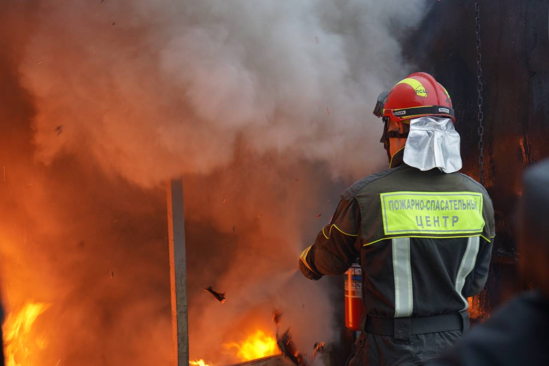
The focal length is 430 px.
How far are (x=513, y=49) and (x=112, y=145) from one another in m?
3.11

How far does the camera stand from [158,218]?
15.3 ft

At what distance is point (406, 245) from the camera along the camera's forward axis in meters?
1.92

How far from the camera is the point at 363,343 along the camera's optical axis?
210 centimetres

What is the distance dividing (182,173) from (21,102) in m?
1.61

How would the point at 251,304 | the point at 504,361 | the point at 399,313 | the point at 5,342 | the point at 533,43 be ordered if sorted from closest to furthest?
the point at 504,361, the point at 399,313, the point at 533,43, the point at 5,342, the point at 251,304

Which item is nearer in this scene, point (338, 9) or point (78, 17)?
point (78, 17)

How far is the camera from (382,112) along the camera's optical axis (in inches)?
90.8

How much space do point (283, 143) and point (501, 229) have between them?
1834 mm

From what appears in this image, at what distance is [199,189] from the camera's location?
4695 millimetres

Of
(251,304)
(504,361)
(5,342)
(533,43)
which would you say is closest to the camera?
(504,361)

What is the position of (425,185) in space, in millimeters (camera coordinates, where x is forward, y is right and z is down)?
(2020, 705, 12)

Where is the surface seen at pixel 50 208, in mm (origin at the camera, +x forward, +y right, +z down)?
(3990, -2067, 234)

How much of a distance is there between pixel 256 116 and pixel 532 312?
2.93m

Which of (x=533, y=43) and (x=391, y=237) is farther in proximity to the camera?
(x=533, y=43)

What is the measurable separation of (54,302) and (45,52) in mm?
2273

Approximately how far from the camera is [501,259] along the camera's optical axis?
124 inches

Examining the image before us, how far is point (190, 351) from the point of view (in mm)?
4391

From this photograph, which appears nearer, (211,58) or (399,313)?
(399,313)

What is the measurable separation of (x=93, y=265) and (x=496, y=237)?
12.0 feet

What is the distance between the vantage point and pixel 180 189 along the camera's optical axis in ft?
10.0

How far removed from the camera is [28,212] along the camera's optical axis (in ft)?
12.5

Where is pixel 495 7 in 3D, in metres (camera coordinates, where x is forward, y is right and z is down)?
(3.14, 1.61, -1.28)
